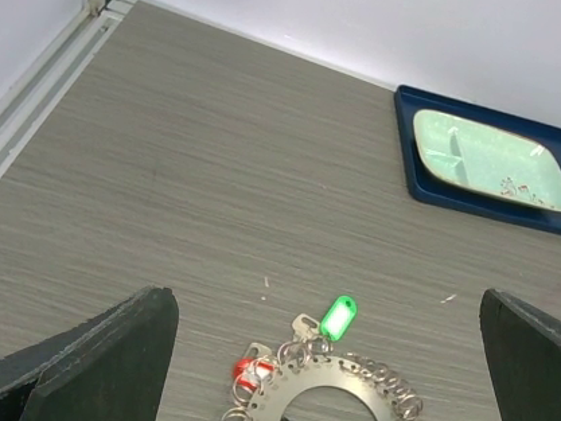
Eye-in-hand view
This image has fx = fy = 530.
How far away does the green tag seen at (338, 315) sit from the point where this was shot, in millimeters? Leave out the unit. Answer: 460
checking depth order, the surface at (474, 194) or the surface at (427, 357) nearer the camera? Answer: surface at (427, 357)
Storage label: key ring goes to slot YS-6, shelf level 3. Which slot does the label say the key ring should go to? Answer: Slot YS-6.
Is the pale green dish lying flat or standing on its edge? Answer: It is lying flat.
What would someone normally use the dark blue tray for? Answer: It is normally used for holding or carrying things such as dishes.
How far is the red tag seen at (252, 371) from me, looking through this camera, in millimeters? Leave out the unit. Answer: 411
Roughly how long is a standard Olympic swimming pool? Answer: 50 metres.
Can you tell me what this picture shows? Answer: A robot gripper's view of a greyish wood-grain surface, with a curved metal holder of rings and coloured tags near the bottom and a pale green dish on a dark blue tray at the upper right.
